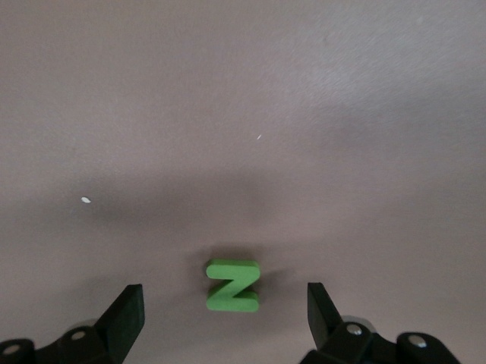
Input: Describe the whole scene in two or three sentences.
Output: A smooth, greyish-brown surface fills the view, with soft shadows and a couple of small white specks on it. Near the bottom is a single green letter that looks like a Z or a sideways N. Black gripper fingers with visible round fasteners reach in from the lower left and lower right.
Input: In 3D, how far are the fingertips from the green letter at <231, 285>, in cm? Digits only.
Output: 1.4
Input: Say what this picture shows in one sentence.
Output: A green letter, shaped like a Z or a sideways N, is on a plain greyish-brown surface between two black gripper fingers.
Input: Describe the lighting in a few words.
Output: Dim and soft, with blurry shadows.
